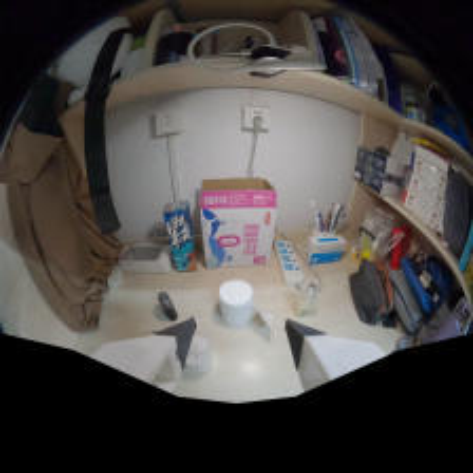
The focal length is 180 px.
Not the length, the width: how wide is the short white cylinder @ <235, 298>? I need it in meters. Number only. 0.073
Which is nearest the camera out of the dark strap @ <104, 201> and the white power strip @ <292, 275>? dark strap
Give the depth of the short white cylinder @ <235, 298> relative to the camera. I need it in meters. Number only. 0.405
